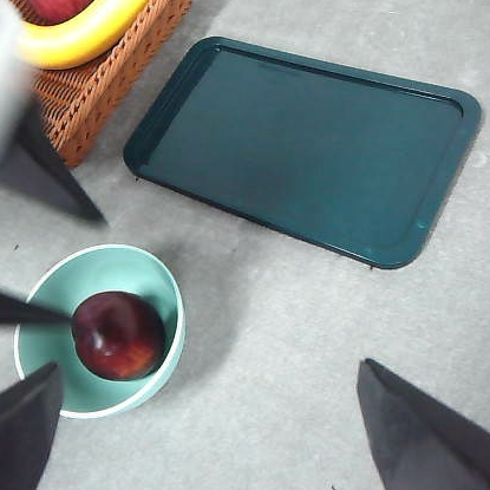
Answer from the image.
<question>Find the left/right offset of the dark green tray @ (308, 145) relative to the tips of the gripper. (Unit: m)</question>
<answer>right 0.081 metres</answer>
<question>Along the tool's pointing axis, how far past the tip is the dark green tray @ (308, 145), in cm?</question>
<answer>33.6 centimetres</answer>
